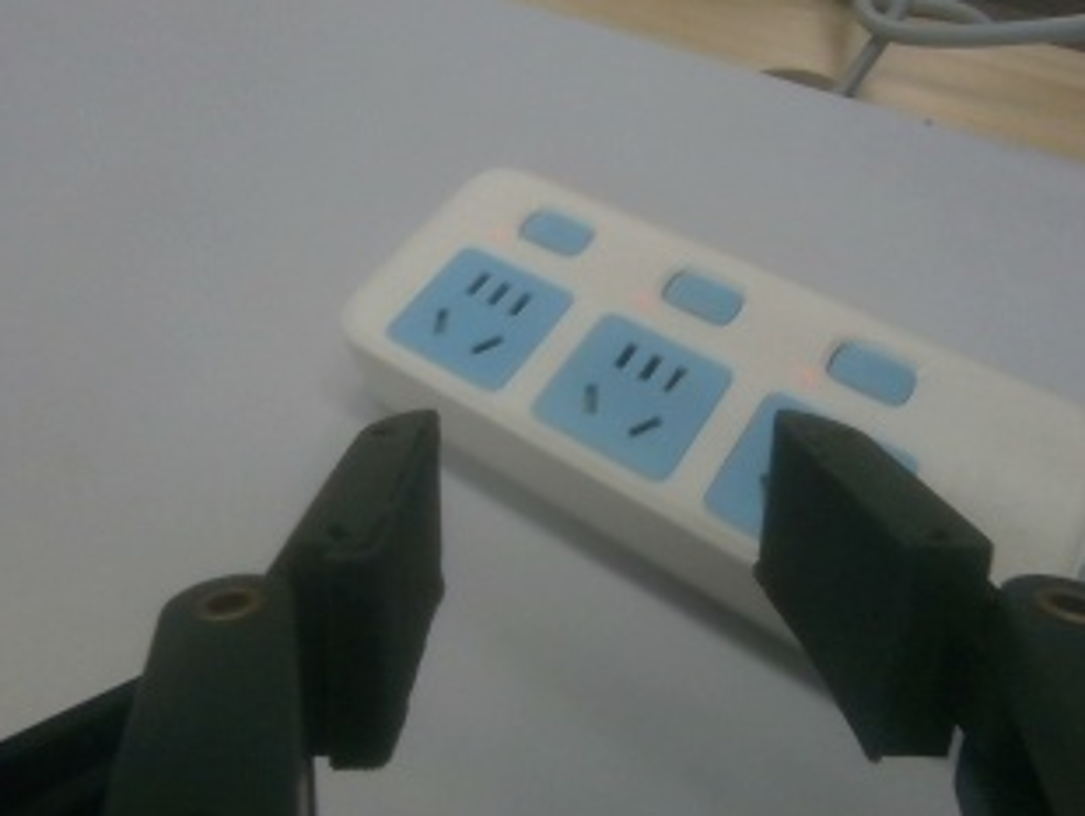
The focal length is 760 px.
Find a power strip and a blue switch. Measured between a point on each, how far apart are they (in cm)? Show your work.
Power strip: at (607, 355), depth ~ 17.5 cm
Blue switch: at (866, 369), depth ~ 16.9 cm
Difference in the image plane ~ 5.7 cm
Depth difference = 17.5 - 16.9 = 0.6 cm
Distance = sqrt(difference in the image plane**2 + depth difference**2) = sqrt(5.7**2 + 0.6**2) = 5.7 cm
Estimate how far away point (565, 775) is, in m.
0.156
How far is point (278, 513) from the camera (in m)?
0.191
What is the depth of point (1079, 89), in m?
0.298
